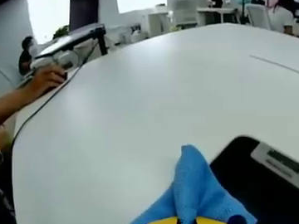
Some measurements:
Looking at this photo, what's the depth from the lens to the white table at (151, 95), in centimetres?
The depth is 29.4 cm.
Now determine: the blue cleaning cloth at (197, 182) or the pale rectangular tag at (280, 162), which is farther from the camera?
The pale rectangular tag, I'd say.
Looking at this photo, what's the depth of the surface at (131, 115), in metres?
Its depth is about 0.255 m.
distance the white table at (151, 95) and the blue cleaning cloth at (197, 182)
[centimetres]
approx 20.2 cm
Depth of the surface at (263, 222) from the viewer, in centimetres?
I'd estimate 9.2 cm.
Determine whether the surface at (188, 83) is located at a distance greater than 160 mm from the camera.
yes
